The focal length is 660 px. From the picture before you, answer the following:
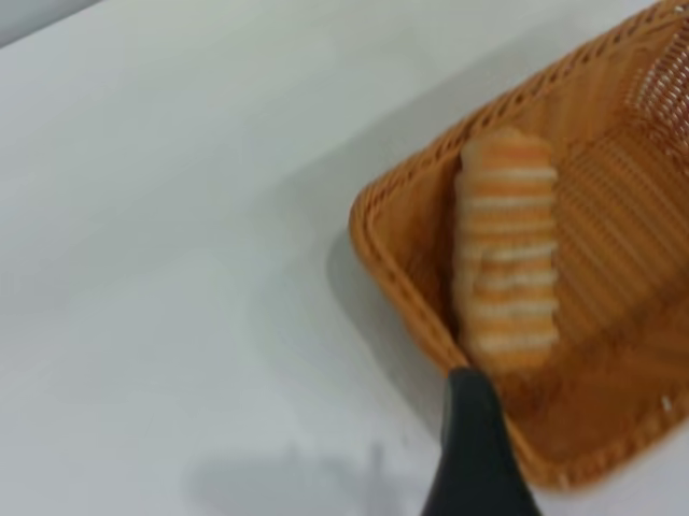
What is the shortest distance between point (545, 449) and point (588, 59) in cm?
24.0

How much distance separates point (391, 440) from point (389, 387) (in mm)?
33

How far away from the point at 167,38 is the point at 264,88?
83 millimetres

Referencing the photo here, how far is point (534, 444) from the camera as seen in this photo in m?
0.384

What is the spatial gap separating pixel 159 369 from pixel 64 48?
9.84 inches

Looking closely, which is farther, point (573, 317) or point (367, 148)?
point (367, 148)

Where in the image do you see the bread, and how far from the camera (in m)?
[506, 253], 0.386 m

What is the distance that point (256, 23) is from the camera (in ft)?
1.667

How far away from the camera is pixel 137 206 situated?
455 mm

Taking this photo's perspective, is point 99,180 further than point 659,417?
Yes

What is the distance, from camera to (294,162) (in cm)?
47.6

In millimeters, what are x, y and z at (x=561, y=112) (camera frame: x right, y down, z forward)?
(139, -103, 442)

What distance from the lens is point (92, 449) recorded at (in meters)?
0.406

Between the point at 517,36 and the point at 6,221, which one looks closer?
the point at 6,221

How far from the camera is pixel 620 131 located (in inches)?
19.37

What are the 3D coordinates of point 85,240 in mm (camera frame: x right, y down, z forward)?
(-178, -17, 445)

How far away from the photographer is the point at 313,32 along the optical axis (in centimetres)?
51.0

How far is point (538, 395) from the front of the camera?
1.408 feet
